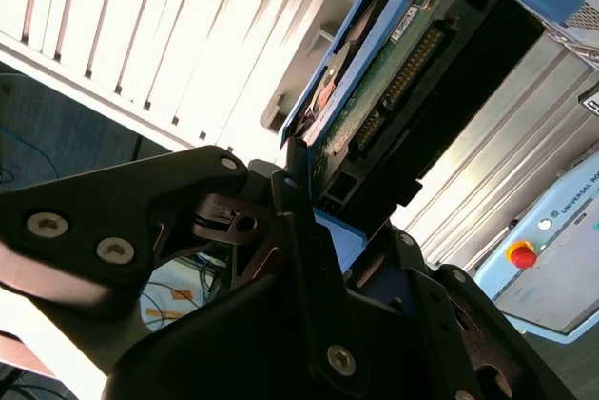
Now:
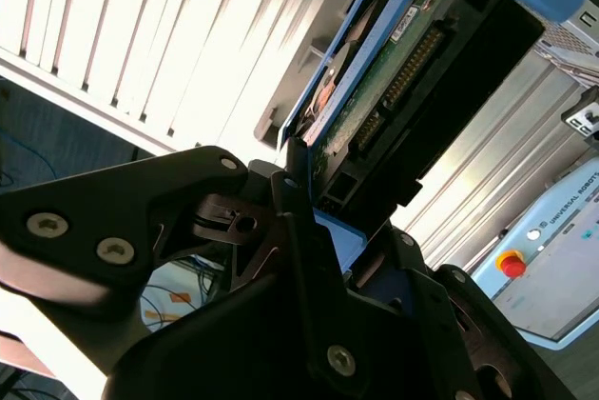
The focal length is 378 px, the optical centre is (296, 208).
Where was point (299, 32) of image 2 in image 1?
[307, 17]
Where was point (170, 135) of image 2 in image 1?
[175, 124]
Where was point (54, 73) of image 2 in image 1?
[57, 60]
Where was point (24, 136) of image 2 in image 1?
[24, 132]
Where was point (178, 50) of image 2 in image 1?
[183, 35]
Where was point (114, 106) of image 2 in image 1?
[118, 93]
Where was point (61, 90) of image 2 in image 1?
[63, 77]
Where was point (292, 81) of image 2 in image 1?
[299, 67]
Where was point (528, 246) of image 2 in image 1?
[539, 236]
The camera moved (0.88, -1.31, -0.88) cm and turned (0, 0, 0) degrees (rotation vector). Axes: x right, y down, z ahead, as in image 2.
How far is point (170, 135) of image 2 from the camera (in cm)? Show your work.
Same point in image 1: (175, 124)
Lens distortion: small
Without the rotation = (175, 124) rotated by (0, 0, 0) degrees = (175, 124)
Disparity in y = 124 - 135 = -11 px
Pixels from centre = 124 - 208 = -84 px
Depth = (focal length * move down - pixels from centre * move ahead) / disparity = (378 * (-1.31) - (-84) * (-0.88)) / (-11) = (-495.18 - 73.92) / (-11) = -569.1 / (-11) = 51.7 cm
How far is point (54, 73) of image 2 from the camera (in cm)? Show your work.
Same point in image 1: (57, 60)
Lens distortion: small
Without the rotation = (57, 60) rotated by (0, 0, 0) degrees = (57, 60)
Disparity in y = 60 - 73 = -13 px
Pixels from centre = 60 - 208 = -148 px
Depth = (focal length * move down - pixels from centre * move ahead) / disparity = (378 * (-1.31) - (-148) * (-0.88)) / (-13) = (-495.18 - 130.24) / (-13) = -625.42 / (-13) = 48.1 cm
